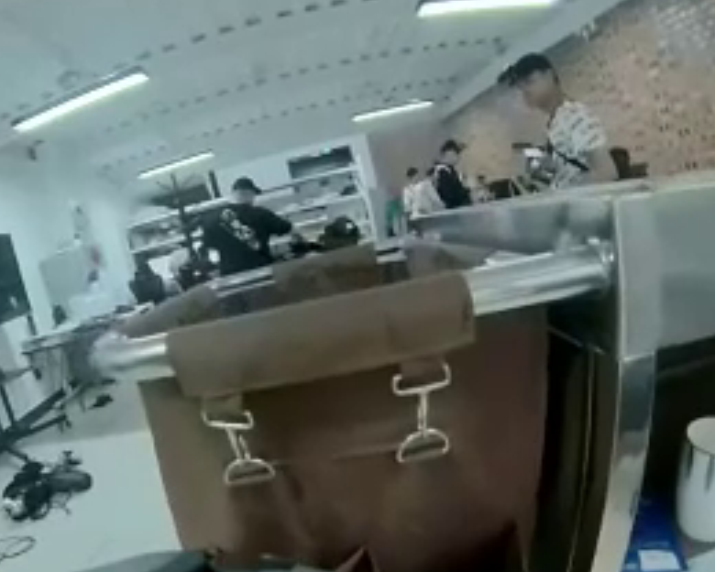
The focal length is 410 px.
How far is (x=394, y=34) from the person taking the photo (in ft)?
13.56

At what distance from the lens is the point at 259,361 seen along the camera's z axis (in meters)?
0.21

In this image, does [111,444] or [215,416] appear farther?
[111,444]

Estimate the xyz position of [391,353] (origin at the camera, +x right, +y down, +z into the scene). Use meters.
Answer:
(0.018, 0.033, 0.213)

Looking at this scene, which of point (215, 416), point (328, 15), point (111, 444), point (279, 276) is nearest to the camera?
point (215, 416)

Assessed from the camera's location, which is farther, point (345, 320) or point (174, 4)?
point (174, 4)

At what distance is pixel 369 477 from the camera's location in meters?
0.26

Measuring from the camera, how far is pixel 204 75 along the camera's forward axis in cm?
391.9

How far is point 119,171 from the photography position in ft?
14.56

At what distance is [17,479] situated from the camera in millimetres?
1967

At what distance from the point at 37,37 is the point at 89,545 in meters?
3.47

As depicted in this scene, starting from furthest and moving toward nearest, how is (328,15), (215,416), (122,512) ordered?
(328,15) → (122,512) → (215,416)

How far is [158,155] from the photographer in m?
4.54

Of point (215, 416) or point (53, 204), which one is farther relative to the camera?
point (53, 204)

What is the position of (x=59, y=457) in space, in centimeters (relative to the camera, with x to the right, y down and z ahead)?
(-224.4, 133.2, 243.0)

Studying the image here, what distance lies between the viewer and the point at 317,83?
4666 mm

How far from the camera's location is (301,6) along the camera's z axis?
324.9 centimetres

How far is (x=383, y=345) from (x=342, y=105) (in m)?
5.21

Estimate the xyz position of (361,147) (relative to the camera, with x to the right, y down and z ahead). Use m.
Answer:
(0.095, -1.660, 5.080)

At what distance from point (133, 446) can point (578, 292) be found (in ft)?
10.25

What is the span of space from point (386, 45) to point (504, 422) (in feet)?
15.97

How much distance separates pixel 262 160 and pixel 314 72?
1.18 m

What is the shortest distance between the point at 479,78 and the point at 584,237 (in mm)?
5623
